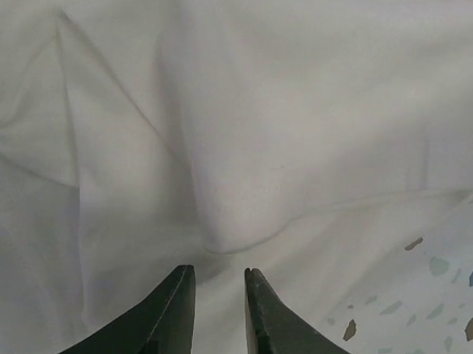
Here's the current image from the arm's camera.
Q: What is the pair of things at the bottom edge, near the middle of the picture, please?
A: Gripper fingers
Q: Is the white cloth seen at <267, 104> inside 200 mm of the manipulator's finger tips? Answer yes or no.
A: Yes.
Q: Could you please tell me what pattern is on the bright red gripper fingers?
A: The gripper fingers are black, with no clear pattern
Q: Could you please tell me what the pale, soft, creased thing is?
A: A white cloth
